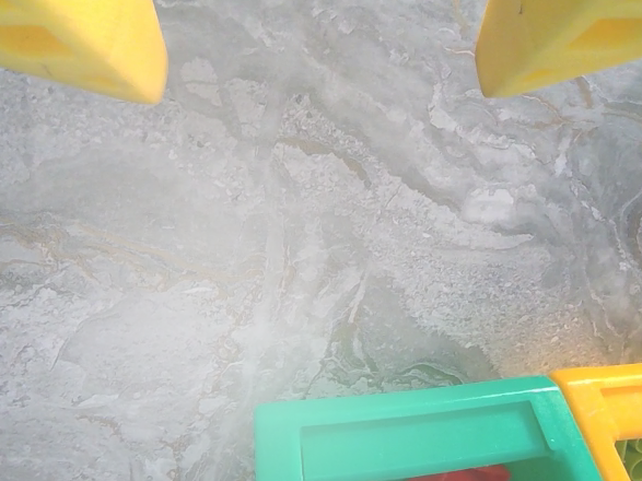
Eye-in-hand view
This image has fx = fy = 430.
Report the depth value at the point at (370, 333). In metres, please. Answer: 0.183 metres.
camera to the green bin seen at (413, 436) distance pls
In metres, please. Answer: 0.152 metres.
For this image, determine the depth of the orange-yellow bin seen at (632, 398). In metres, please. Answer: 0.172 metres.
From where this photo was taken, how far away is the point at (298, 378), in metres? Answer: 0.181 metres.
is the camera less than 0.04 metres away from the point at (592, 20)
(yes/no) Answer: No.
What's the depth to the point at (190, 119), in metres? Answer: 0.149 metres.
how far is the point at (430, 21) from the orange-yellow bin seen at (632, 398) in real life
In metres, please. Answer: 0.172 metres.
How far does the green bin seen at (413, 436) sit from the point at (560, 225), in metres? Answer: 0.115 metres.
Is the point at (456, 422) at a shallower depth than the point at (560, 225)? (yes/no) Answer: Yes.
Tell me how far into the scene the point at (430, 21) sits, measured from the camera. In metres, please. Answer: 0.159 metres.
